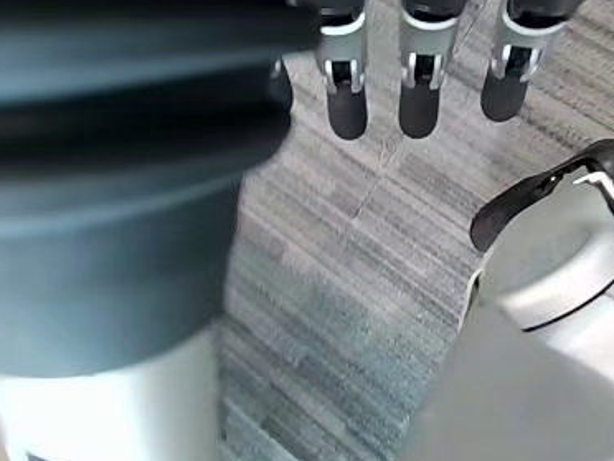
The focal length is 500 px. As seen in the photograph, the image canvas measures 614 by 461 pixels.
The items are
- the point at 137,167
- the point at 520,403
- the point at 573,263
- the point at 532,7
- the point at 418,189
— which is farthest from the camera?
the point at 418,189

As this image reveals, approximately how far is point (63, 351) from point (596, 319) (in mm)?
233

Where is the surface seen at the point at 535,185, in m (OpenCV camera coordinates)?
(0.234, -0.045, 0.490)

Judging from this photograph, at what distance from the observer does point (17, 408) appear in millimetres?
73

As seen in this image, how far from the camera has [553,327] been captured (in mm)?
229

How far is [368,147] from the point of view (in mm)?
582

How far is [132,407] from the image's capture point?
73 millimetres

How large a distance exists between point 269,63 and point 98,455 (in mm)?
59

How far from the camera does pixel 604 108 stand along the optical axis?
47.4 centimetres

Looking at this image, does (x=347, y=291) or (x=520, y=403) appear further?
(x=347, y=291)

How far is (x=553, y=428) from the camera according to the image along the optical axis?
0.14 meters

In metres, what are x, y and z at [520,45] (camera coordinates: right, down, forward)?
(0.065, -0.056, 0.143)

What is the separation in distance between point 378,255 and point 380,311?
0.07m

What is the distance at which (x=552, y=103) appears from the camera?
1.620 ft

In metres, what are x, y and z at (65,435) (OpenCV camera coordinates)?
(-0.033, 0.028, 0.074)

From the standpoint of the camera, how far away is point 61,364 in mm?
68

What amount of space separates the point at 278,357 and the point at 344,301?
0.384 ft

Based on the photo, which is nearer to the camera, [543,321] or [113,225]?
[113,225]

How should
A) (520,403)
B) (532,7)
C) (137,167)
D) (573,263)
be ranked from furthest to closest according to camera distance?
(573,263) > (520,403) > (532,7) > (137,167)

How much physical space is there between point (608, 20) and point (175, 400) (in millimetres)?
552

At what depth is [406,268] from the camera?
23.02 inches

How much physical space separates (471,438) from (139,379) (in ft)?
0.38

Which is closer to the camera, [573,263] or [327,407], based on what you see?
[573,263]
